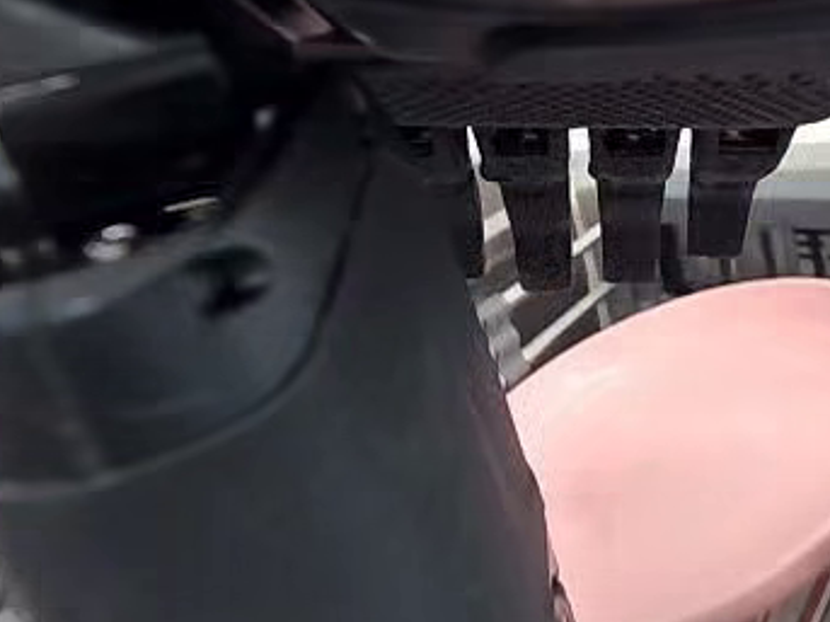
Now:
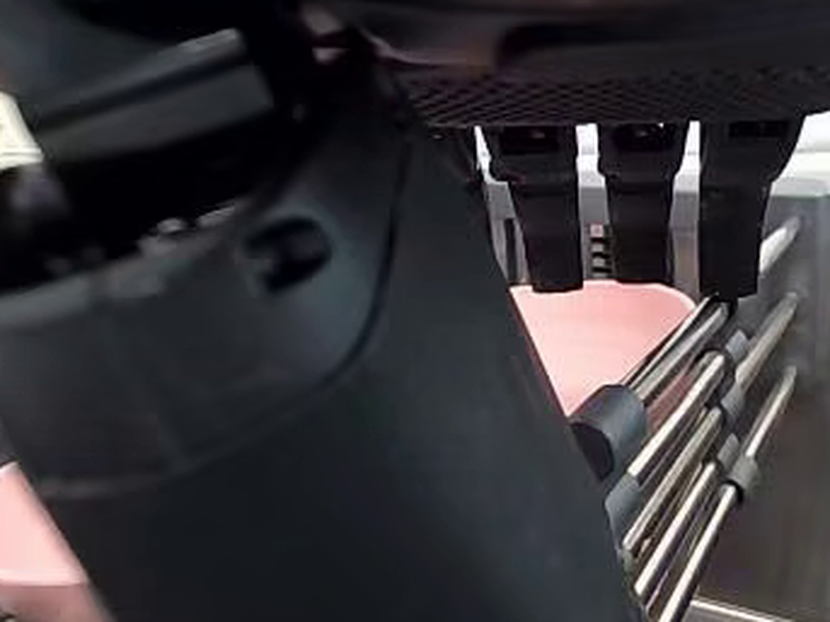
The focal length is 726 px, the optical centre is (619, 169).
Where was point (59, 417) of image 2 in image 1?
on the gripper
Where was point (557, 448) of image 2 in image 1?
on the gripper
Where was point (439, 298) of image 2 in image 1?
on the gripper
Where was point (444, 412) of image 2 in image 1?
on the gripper
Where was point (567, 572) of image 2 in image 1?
on the gripper
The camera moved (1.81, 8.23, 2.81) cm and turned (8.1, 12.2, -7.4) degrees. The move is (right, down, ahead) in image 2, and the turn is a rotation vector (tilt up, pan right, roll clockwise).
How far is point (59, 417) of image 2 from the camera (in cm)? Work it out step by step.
Same point in image 1: it moves with the camera, so can't triangulate
Depth by eye ≈ 5.1 cm
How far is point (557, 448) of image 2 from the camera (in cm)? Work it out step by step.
Same point in image 1: it moves with the camera, so can't triangulate
Depth by eye ≈ 7.2 cm
